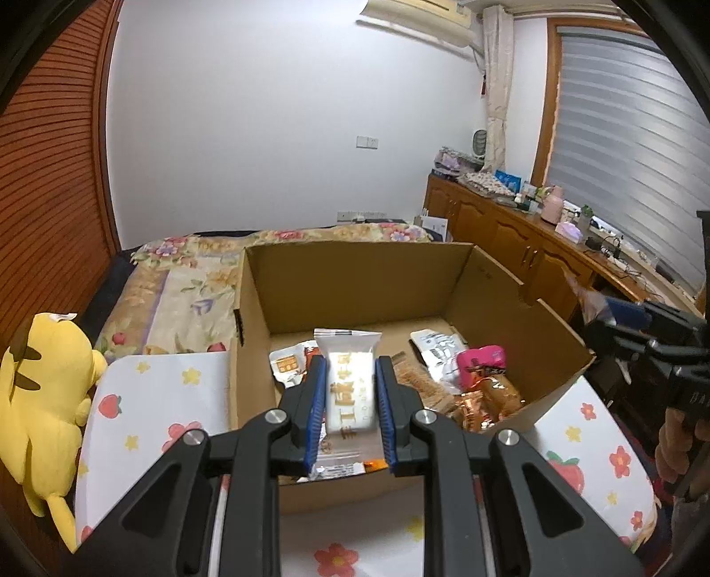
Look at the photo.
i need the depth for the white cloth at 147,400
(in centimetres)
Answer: Approximately 22.2 cm
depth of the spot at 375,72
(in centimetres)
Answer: Approximately 147.0 cm
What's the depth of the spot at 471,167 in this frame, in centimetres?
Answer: Approximately 182.2 cm
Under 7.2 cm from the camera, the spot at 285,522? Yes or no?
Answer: No
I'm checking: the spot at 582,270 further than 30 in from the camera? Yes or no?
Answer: Yes
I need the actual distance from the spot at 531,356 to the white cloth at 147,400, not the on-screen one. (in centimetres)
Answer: Approximately 43.9 cm
